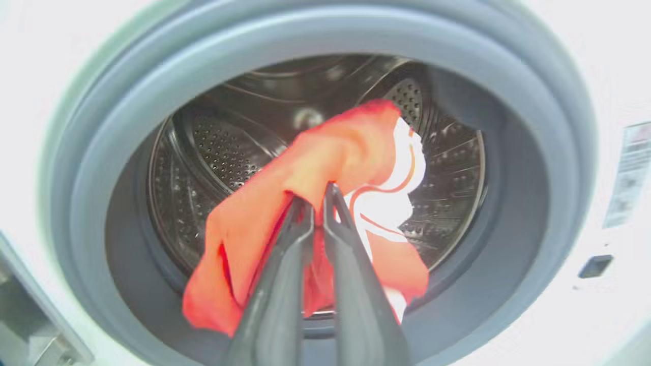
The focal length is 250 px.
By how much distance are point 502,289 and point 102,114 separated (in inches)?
11.51

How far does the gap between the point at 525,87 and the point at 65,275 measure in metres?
0.266

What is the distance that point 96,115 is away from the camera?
0.332 feet

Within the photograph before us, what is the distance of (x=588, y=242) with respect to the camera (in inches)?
6.23

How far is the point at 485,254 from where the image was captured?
0.227 meters

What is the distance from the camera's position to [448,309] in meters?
0.248

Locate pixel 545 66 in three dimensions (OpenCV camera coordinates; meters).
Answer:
(0.090, -0.045, 0.098)

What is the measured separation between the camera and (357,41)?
0.095 metres

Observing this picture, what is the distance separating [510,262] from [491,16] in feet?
0.637

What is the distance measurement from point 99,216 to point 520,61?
208mm

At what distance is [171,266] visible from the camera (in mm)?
216

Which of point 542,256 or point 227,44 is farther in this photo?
point 542,256

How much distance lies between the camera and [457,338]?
8.89 inches

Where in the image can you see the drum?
(224, 148)

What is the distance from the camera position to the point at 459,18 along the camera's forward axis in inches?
3.51

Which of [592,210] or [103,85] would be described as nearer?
[103,85]

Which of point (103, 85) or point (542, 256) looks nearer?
point (103, 85)

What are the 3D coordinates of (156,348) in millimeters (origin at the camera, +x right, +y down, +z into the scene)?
(-123, 127, 179)
